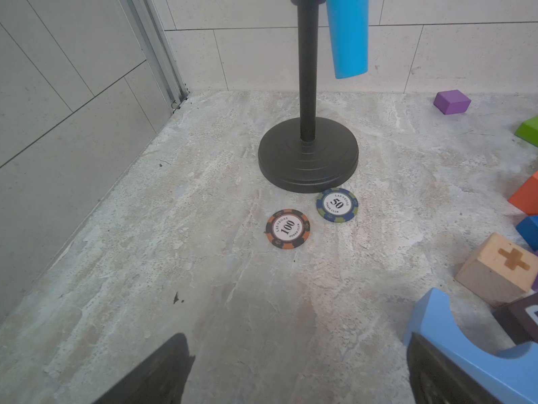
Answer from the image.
To drag a cursor across this photo from the light blue arch block at (516, 373) to the blue-green poker chip at (337, 204), which way would you move the mouse, right or left?
left
In a mirrored copy of the camera image, which side of the blue-green poker chip at (337, 204) would the light blue arch block at (516, 373) appear on: right or left?
left
